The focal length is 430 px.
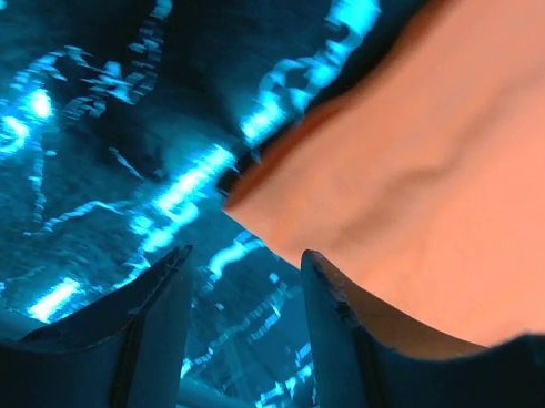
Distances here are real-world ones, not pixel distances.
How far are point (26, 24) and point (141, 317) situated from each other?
0.278 feet

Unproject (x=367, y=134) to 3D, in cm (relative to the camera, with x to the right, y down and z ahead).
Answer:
(3.7, -2.7, 17.2)

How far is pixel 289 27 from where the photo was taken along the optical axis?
0.137 metres

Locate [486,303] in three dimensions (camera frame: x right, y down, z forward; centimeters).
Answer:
(15.1, 7.0, 31.0)

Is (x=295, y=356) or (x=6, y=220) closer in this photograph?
(x=6, y=220)

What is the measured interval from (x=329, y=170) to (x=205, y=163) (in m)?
0.051

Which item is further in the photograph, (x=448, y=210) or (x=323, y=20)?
(x=448, y=210)

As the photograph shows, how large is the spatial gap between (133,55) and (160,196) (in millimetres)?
53

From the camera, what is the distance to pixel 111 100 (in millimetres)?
132

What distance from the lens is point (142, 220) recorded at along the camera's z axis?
0.164 m

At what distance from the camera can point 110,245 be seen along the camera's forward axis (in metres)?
0.166

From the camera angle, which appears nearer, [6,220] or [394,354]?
[394,354]

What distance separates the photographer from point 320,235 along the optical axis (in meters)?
0.196

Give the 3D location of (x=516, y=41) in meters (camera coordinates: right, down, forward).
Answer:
(0.094, -0.063, 0.170)

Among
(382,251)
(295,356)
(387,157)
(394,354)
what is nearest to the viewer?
(394,354)

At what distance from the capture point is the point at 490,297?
30.6 cm

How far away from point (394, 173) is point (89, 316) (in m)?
0.140

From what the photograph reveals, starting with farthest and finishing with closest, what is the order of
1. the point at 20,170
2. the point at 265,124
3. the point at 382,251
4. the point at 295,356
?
the point at 295,356 → the point at 382,251 → the point at 265,124 → the point at 20,170

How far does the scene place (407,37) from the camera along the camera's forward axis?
154mm

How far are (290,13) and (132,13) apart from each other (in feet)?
0.157

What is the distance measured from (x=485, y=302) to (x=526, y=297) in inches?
1.72

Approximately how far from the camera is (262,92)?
14.9 centimetres

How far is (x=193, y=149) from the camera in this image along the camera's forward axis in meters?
0.153
